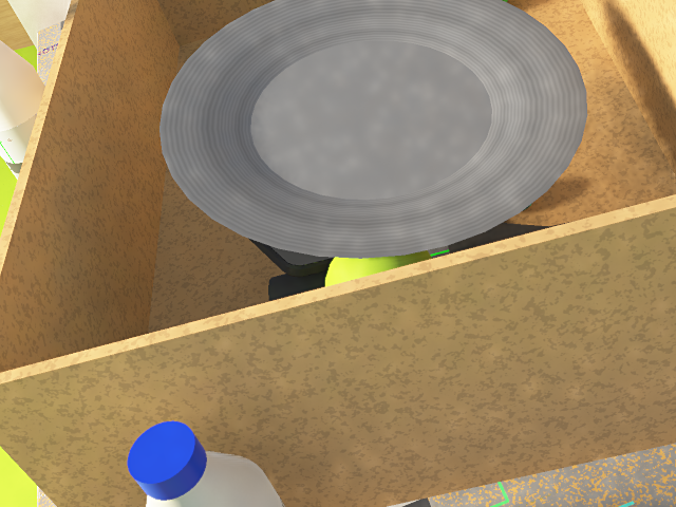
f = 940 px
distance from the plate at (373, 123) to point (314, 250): 12.1 cm
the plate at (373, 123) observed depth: 58.9 cm
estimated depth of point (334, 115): 59.7 cm
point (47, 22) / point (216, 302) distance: 60.1 cm
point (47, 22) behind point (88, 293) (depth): 52.4 cm
